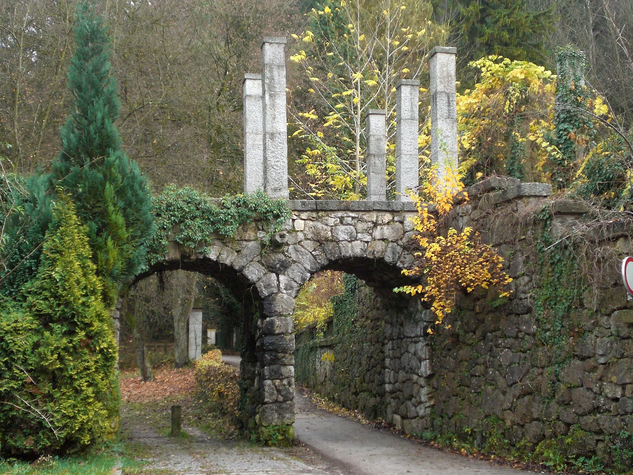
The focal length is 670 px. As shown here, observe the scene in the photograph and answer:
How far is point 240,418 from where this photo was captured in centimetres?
1159

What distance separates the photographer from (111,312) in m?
8.57

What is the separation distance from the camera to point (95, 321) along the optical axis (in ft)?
24.8

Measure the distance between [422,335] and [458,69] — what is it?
43.9 feet

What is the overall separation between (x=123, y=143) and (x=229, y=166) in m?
3.23

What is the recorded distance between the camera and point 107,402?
784 centimetres

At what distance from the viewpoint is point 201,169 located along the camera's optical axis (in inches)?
629

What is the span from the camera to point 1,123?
511 inches

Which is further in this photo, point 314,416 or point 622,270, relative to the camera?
point 314,416

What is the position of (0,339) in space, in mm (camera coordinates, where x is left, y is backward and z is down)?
(3320, -7023, 1067)

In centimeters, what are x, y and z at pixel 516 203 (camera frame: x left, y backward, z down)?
(-237, -791, -40)

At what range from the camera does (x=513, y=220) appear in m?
7.92

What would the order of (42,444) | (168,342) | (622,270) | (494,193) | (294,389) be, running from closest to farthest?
(622,270), (42,444), (494,193), (294,389), (168,342)

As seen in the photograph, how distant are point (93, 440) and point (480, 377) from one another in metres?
4.75

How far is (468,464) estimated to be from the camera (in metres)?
7.78

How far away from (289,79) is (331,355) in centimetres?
878

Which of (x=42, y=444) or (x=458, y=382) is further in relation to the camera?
(x=458, y=382)

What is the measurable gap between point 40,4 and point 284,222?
738 cm

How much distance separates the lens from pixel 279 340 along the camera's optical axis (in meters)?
9.59

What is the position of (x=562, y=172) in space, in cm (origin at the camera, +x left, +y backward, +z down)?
(-352, -955, -93)

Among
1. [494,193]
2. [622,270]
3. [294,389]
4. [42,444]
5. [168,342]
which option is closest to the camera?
[622,270]

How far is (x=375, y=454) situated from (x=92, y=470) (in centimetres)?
390

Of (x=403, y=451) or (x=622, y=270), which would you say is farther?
(x=403, y=451)
